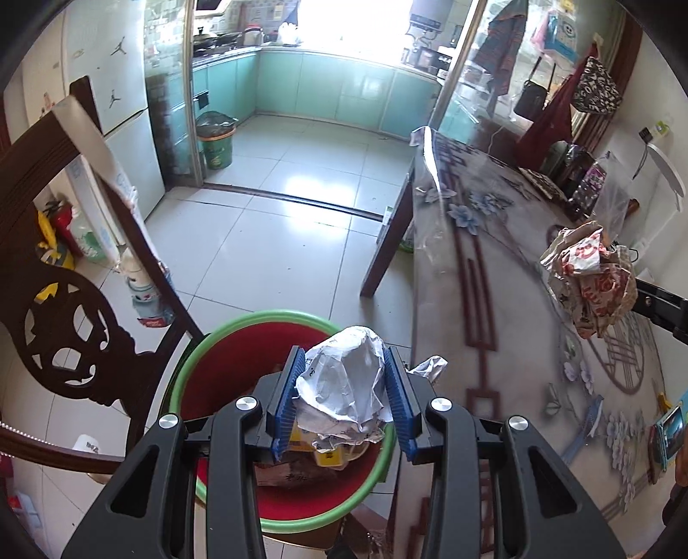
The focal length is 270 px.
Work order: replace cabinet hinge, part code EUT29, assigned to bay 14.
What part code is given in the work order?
EUT29
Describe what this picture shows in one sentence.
A gripper holds crumpled white paper above a red-lined round container with a green rim, between a carved wooden chair and a table with a floral cover, with a tiled kitchen with turquoise cabinets behind.
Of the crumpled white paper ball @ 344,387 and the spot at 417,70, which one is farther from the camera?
the spot at 417,70
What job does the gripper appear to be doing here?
It seems to be putting crumpled paper into a round bin.
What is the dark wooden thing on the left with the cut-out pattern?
It is a wooden chair with a carved back.
